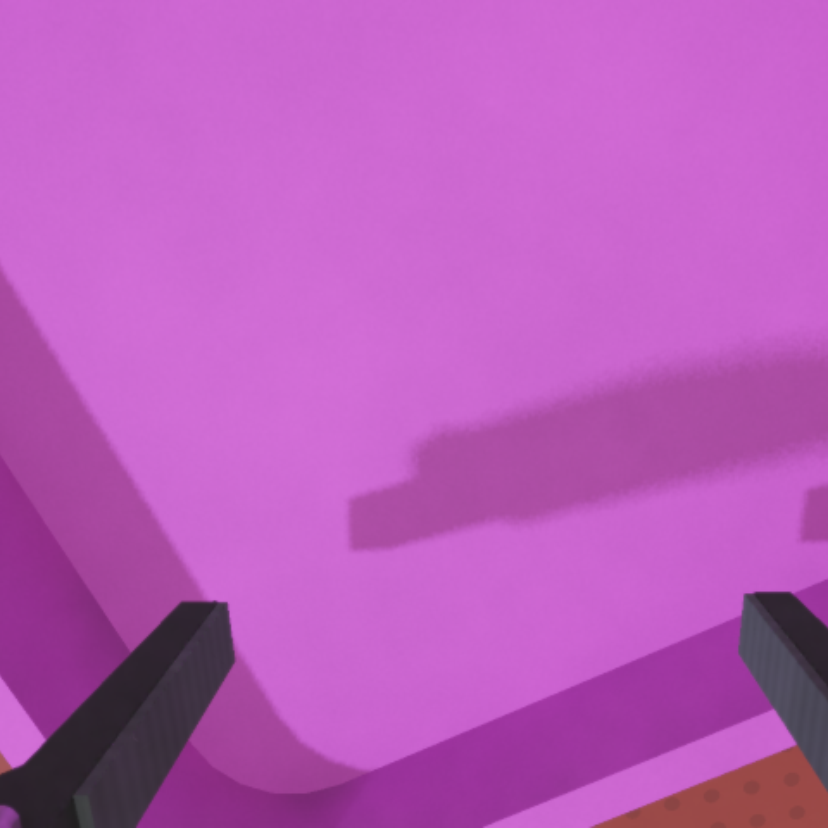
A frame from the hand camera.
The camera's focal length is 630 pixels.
Going 6 centimeters along the direction the fingers point: short of the tray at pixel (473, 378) still? Answer yes or no. -> No
How much should the hand move in the plane at right angles to the fingers to point right at the tray in cm? -> 0.2 centimeters to the left, 3.3 centimeters up
According to the camera on the gripper, do we move up or down to point at point (401, 121)? -> Up
how do i move the hand so it points straight at point (337, 213), left/right and up/down
Give it in cm. -> 2.5 centimeters to the left, 6.1 centimeters up
Find the left/right offset of point (401, 121) relative to the tips of the gripper. Give it in cm. -> 1.4 centimeters to the left
